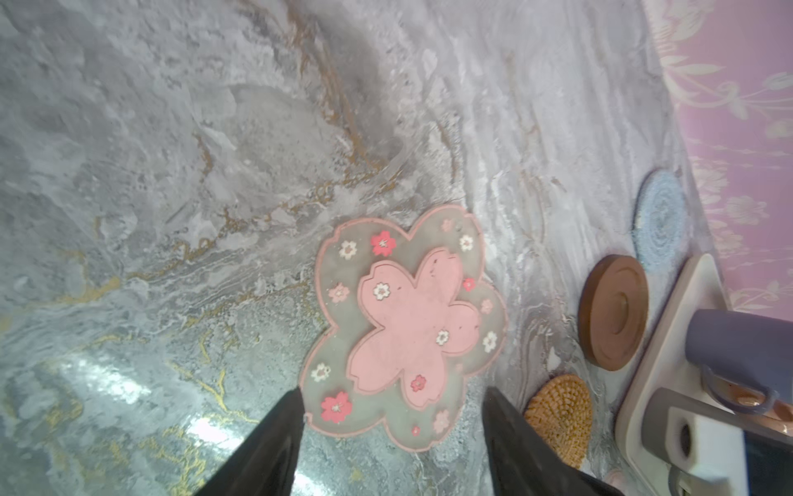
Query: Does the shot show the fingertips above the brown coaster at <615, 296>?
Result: no
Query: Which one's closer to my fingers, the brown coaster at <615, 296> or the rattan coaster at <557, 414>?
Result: the rattan coaster
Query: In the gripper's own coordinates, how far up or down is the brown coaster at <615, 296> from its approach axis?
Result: 8.3 cm down
